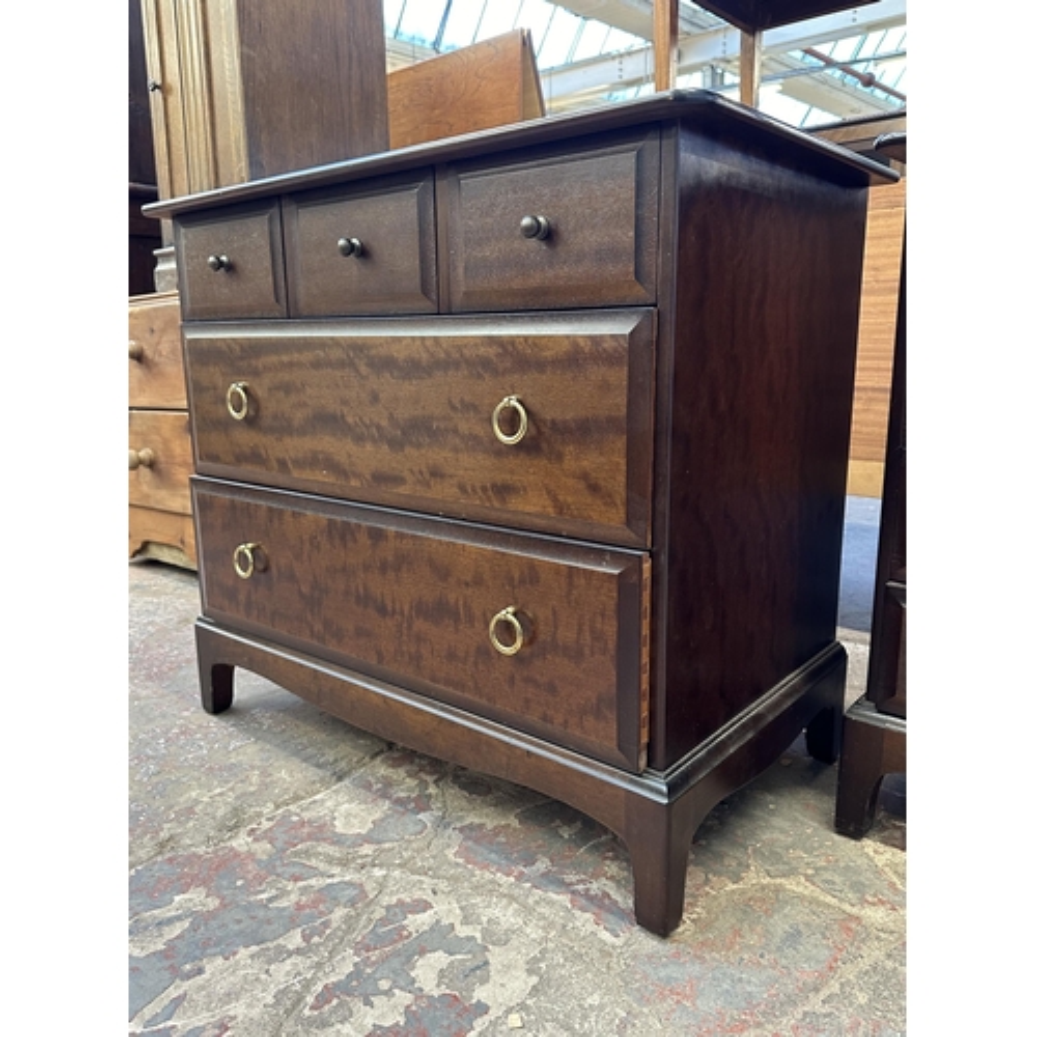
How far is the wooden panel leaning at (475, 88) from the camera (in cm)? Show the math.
Endpoints: (387, 106), (538, 70)
True size ≈ 31.9 cm
Apparent size = √((538 - 387)² + (106 - 70)²) = 155 px
Focal length ≈ 840 px
Depth = focal length × true size / apparent size = 840 × 31.9 / 155 = 172.9 cm
